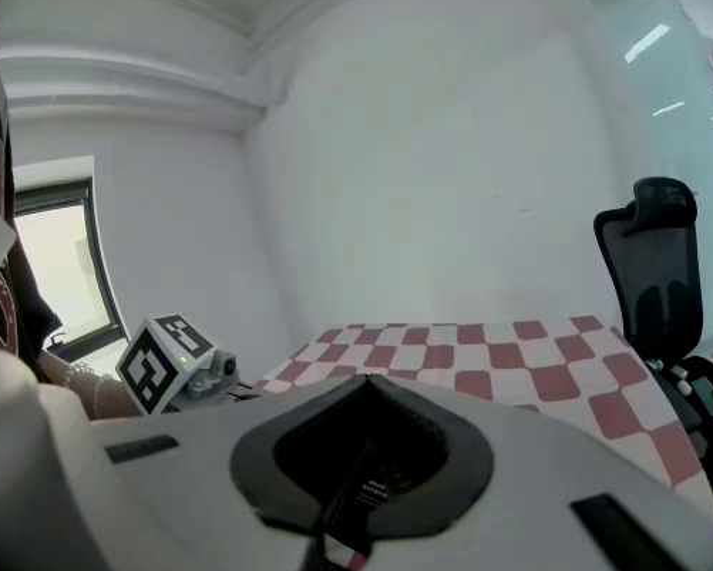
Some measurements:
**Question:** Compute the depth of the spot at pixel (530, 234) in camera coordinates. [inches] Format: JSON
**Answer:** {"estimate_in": 31.0}

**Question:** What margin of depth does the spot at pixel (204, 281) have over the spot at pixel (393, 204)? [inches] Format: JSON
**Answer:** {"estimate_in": 6.6}

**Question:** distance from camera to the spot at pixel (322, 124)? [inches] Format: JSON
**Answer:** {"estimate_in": 40.8}

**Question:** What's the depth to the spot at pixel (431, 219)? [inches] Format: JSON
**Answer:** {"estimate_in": 38.4}

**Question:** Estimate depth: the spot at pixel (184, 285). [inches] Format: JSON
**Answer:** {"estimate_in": 43.3}

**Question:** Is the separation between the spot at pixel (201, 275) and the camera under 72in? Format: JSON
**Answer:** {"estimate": true}

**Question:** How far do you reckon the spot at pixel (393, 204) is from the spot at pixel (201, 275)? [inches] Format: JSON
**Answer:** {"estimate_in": 47.9}

